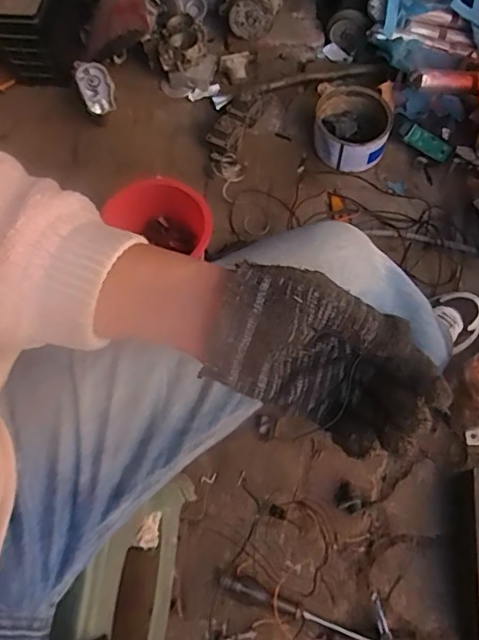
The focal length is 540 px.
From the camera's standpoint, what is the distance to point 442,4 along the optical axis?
1080 mm

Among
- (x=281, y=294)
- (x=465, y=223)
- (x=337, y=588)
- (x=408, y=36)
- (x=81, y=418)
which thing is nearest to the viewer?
(x=281, y=294)

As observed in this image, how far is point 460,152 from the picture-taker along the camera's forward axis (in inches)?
40.99

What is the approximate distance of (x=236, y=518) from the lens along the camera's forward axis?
832 mm

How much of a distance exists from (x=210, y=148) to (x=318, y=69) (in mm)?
326

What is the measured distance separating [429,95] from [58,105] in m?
0.804

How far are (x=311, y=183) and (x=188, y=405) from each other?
69.9 centimetres

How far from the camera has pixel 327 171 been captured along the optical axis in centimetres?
105.8

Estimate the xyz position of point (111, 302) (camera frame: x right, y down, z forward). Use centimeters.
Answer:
(-7.5, -1.3, 33.7)

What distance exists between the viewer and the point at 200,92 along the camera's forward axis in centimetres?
113.1

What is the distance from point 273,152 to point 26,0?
55.2cm

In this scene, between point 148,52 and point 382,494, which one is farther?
point 148,52

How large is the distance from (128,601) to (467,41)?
4.008 ft

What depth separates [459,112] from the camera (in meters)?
1.043

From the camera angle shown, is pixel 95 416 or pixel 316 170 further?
pixel 316 170

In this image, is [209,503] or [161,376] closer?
[161,376]

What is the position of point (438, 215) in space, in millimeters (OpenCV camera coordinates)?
(395, -208, 1013)

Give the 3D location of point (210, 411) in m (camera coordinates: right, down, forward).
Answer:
(-0.021, 0.071, 0.470)

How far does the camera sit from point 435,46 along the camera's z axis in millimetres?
1096

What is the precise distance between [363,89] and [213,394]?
80.2 centimetres

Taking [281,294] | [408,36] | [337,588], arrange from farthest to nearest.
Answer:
[408,36] > [337,588] > [281,294]

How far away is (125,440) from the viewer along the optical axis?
0.455 metres

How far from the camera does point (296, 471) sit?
0.855 meters
